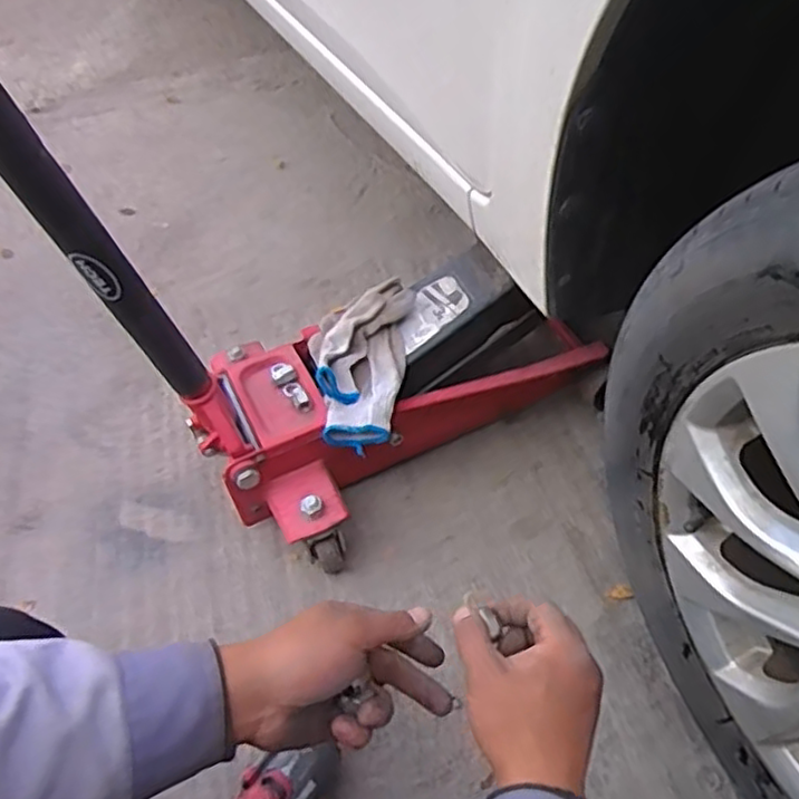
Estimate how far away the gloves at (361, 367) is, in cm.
88.3
